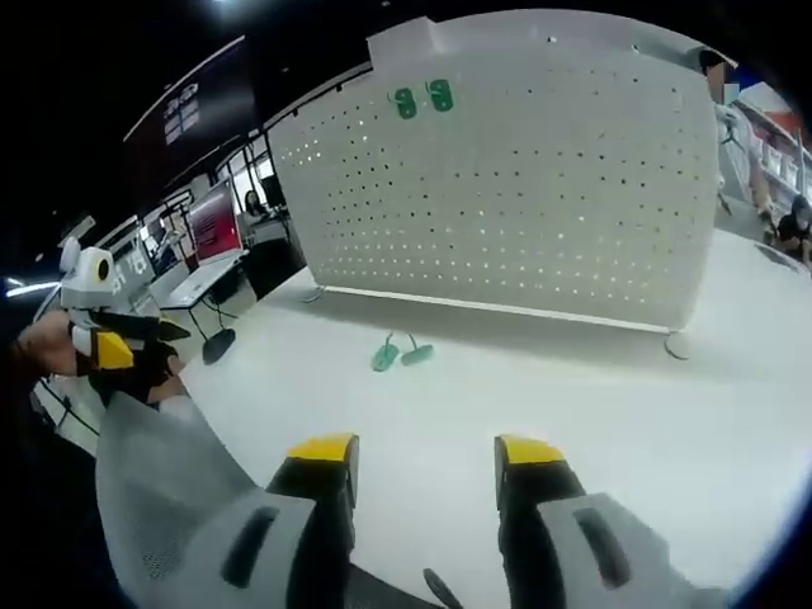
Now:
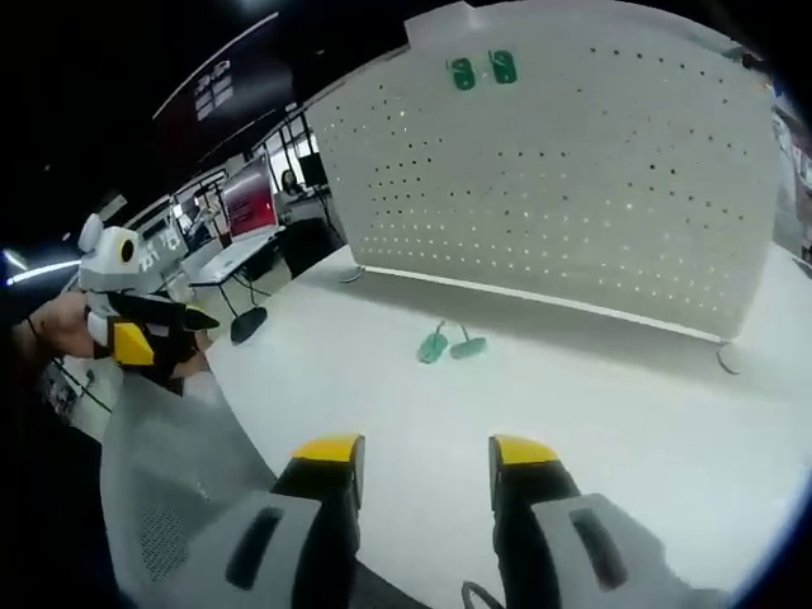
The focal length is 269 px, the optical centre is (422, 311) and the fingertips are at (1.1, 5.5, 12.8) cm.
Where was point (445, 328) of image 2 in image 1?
[394, 338]
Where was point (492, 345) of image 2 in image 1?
[439, 352]
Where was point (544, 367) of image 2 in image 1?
[488, 368]
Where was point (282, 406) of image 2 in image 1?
[255, 419]
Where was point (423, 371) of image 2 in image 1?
[377, 378]
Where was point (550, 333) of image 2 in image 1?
[494, 337]
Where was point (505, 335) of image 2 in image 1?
[451, 342]
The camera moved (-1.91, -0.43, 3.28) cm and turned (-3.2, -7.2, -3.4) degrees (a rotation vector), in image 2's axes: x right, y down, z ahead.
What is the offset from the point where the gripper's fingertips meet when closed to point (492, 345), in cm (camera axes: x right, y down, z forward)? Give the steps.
Same point in image 1: (439, 352)
Lens distortion: too large to triangulate
Depth ≈ 31.7 cm
Right of the camera ≈ 8.5 cm
Down from the camera ≈ 4.1 cm
Offset = (right, down, depth) - fingertips = (8.5, 4.1, 31.7) - (1.1, 5.5, 12.8) = (7.4, -1.4, 18.9) cm
If I closed now, would that point be between the fingertips? no
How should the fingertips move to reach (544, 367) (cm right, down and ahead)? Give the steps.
Same point in image 1: (488, 368)
Lens distortion: too large to triangulate
Depth ≈ 27.1 cm
Right of the camera ≈ 13.5 cm
Down from the camera ≈ 6.1 cm
Offset = (right, down, depth) - fingertips = (13.5, 6.1, 27.1) - (1.1, 5.5, 12.8) = (12.4, 0.6, 14.3) cm
If I closed now, would that point be between the fingertips? no
